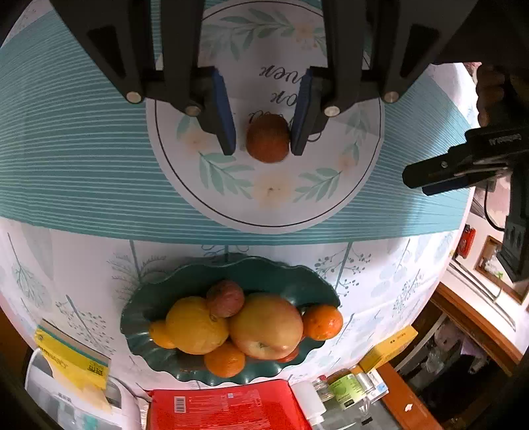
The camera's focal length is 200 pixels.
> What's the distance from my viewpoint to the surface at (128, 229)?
approx. 13.2cm
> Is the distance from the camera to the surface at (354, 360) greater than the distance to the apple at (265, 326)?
yes
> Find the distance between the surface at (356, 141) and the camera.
approx. 16.0cm
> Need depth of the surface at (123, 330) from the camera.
approx. 13.0cm
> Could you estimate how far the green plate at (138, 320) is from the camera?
approx. 14.1cm
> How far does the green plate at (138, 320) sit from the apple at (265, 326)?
approx. 12.3cm
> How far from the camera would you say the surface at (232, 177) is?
approx. 14.3cm
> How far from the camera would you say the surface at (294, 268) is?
approx. 14.7cm
